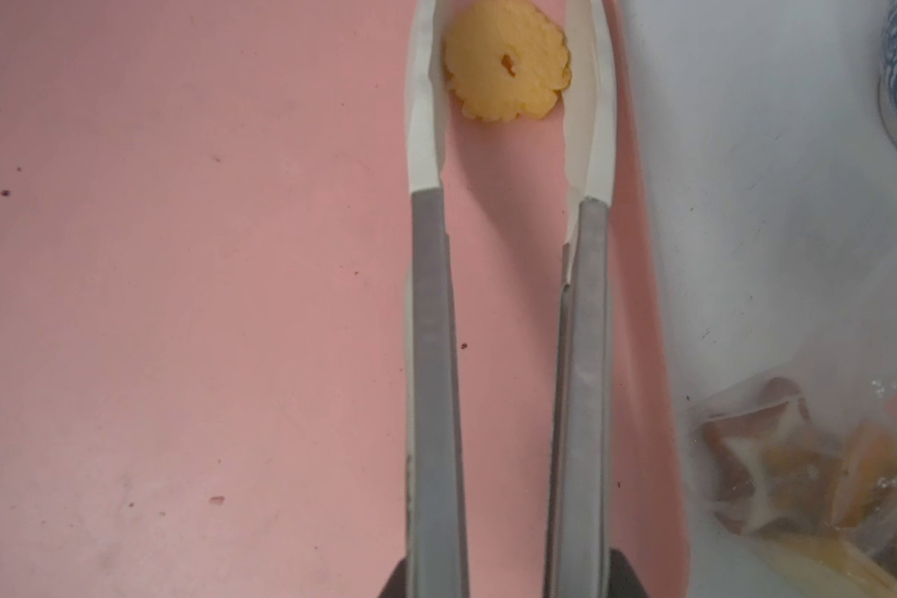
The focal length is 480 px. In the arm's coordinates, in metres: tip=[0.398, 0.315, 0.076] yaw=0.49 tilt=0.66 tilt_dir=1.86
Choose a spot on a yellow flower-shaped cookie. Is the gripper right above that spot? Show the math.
Yellow flower-shaped cookie: pixel (504, 60)
Where the gripper would land: (456, 524)
Offset right in the picture ~ 0.012 m
Offset up in the picture ~ 0.137 m
Picture right, in the arm's axes = (cos(yaw), sin(yaw)) = (cos(0.49), sin(0.49)) = (0.882, 0.471)
Picture up, in the arm's axes = (-sin(yaw), cos(yaw)) = (-0.471, 0.882)
Move = offset right * picture right + offset up * picture up = 0.012 * (0.882, 0.471) + 0.137 * (-0.471, 0.882) = (-0.054, 0.126) m
New position = tip + move = (0.398, 0.315) + (-0.054, 0.126) = (0.344, 0.441) m
Distance to move = sqrt((-0.054)**2 + 0.126**2) = 0.137 m
Lined up (within 0.02 m)? 0.137 >= 0.02, so no
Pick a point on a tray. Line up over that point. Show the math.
Tray: pixel (129, 306)
Where the gripper would land: (456, 524)
Offset right in the picture ~ -0.097 m
Offset up in the picture ~ 0.058 m
Picture right, in the arm's axes = (cos(yaw), sin(yaw)) = (cos(0.49), sin(0.49)) = (0.882, 0.471)
Picture up, in the arm's axes = (-sin(yaw), cos(yaw)) = (-0.471, 0.882)
Move = offset right * picture right + offset up * picture up = -0.097 * (0.882, 0.471) + 0.058 * (-0.471, 0.882) = (-0.113, 0.005) m
New position = tip + move = (0.398, 0.315) + (-0.113, 0.005) = (0.285, 0.320) m
Distance to move = sqrt((-0.113)**2 + 0.005**2) = 0.113 m
Lined up before moving (within 0.02 m)? 0.113 >= 0.02, so no
